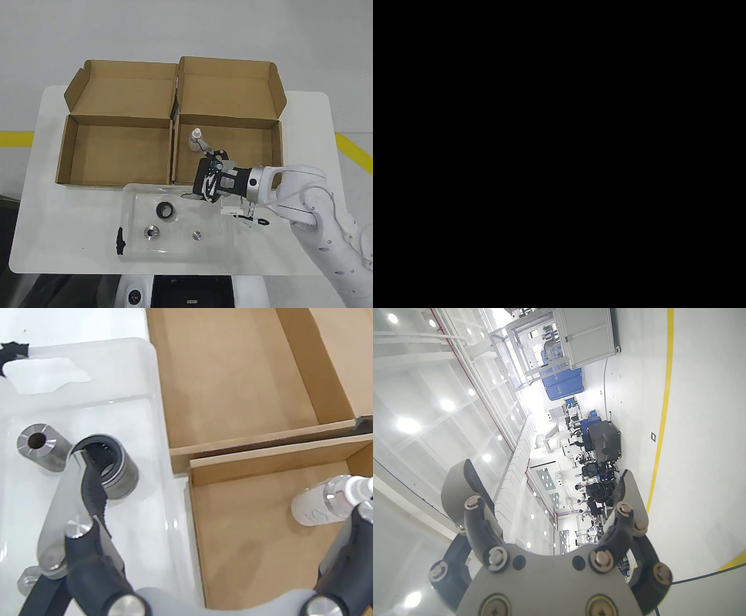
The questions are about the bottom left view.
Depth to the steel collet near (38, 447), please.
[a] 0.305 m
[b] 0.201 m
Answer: a
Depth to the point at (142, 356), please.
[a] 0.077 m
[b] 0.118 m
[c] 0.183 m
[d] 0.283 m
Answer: d
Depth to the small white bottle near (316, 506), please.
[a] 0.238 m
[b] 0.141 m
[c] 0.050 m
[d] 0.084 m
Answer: a
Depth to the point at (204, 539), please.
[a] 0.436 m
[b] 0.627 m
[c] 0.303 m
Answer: c
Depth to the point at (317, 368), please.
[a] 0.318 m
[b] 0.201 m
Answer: a
